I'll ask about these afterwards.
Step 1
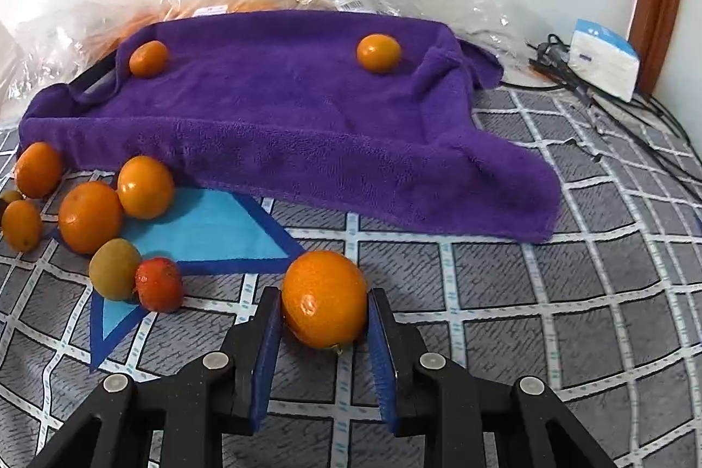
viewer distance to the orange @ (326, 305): 10.1 centimeters
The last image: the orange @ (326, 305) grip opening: 2.8 centimeters
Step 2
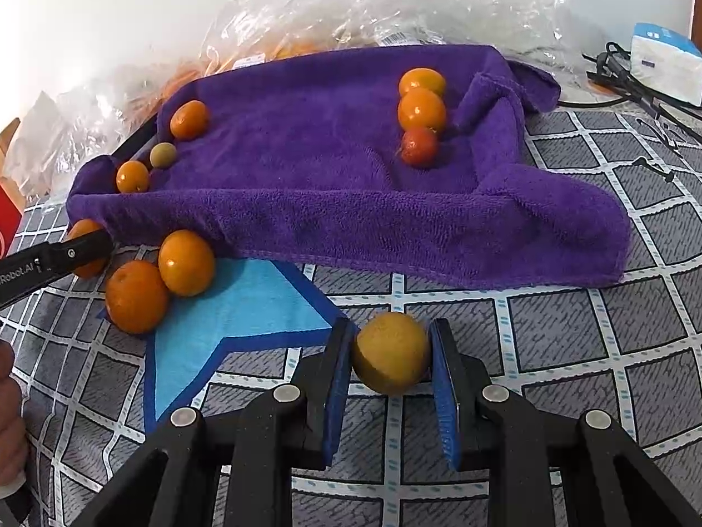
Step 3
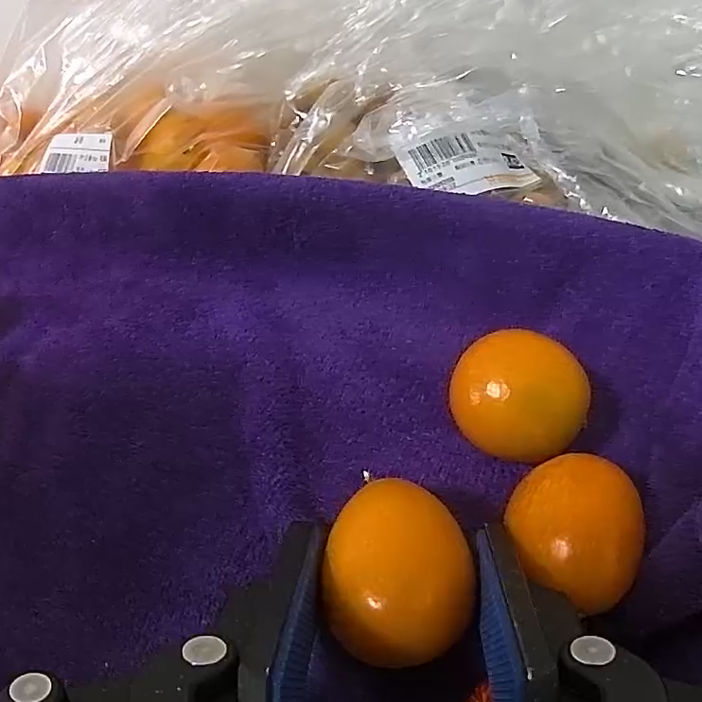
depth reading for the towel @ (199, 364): 17.2 centimeters
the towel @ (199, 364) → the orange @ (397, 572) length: 10.3 centimeters
